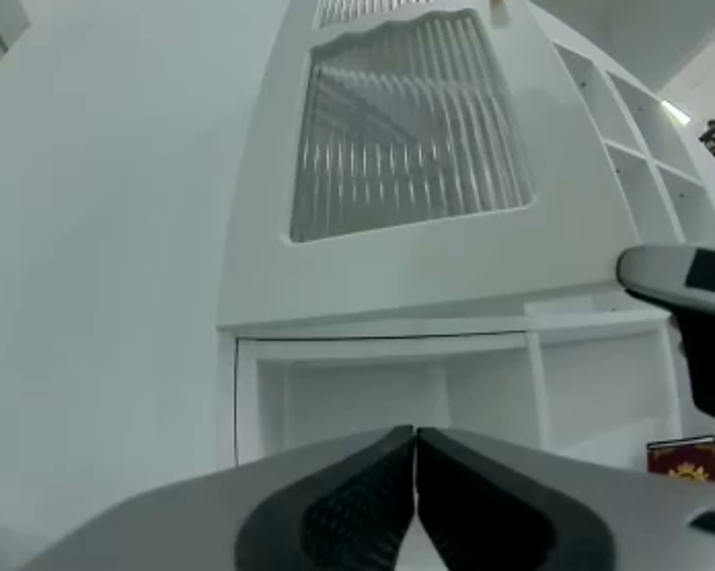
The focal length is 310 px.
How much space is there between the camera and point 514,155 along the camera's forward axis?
188 millimetres

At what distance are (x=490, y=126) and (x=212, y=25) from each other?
3.102 ft

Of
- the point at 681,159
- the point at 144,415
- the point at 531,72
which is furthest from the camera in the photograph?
the point at 681,159

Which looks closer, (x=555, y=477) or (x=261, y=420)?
(x=555, y=477)

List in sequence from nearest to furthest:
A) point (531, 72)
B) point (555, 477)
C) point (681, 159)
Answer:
point (555, 477) → point (531, 72) → point (681, 159)

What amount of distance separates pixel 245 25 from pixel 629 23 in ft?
19.351

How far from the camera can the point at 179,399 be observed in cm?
45.0

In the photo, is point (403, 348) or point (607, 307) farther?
point (607, 307)

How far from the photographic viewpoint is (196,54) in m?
0.658

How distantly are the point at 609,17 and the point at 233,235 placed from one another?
244.49 inches

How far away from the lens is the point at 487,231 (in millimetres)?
179

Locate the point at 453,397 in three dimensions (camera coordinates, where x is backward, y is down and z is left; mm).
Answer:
(-465, 182, -148)

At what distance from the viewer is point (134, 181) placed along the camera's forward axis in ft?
1.773

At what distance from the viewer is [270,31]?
2.355ft

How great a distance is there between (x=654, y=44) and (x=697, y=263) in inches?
252.24

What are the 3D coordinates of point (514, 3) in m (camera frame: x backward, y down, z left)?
(-0.221, -0.293, -0.149)

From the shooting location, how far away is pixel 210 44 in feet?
2.213

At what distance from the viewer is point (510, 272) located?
0.167 m

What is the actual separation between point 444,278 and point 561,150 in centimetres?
12.1

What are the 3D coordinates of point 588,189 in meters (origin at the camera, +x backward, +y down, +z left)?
(-0.157, -0.061, -0.144)

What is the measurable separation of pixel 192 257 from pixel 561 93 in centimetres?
56.1

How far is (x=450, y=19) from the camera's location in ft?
0.793

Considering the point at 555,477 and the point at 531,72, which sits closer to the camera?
the point at 555,477
